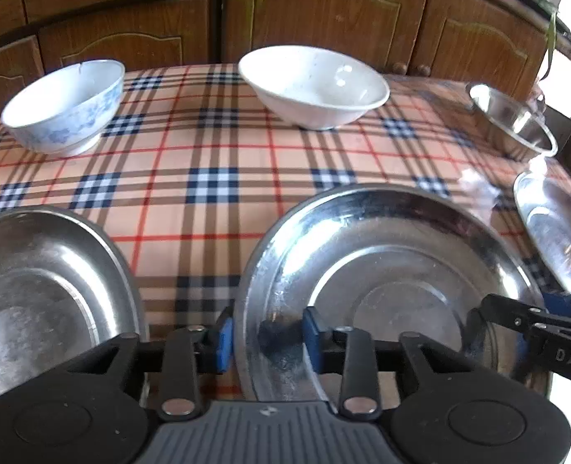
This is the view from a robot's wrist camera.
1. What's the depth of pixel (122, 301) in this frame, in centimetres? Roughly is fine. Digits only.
15
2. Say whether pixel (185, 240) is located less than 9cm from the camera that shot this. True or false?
False
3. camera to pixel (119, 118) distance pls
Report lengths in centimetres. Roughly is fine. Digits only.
29
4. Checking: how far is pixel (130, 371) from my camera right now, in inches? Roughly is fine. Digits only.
3
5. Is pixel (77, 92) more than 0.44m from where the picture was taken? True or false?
False
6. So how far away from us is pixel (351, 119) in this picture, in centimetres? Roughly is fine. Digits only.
28
